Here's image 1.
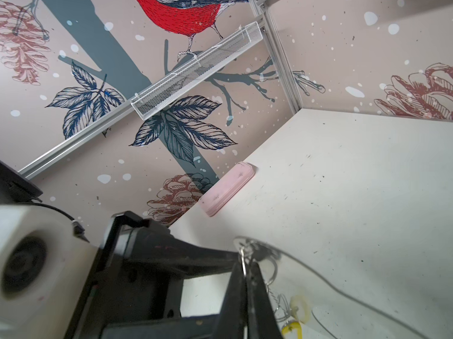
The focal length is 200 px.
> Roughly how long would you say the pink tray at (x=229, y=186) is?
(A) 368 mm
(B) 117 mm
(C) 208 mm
(C)
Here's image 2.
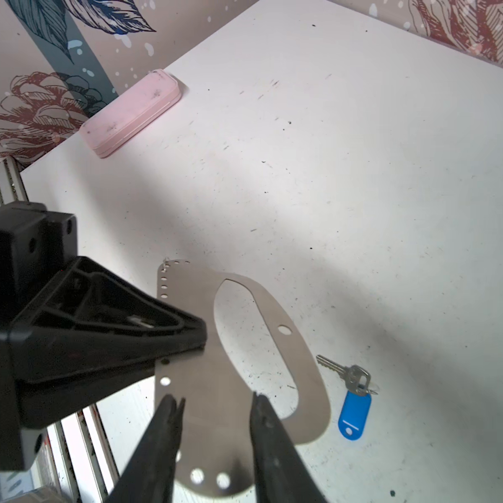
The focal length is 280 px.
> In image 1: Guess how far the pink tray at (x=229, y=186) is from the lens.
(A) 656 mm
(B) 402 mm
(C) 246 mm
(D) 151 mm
(A)
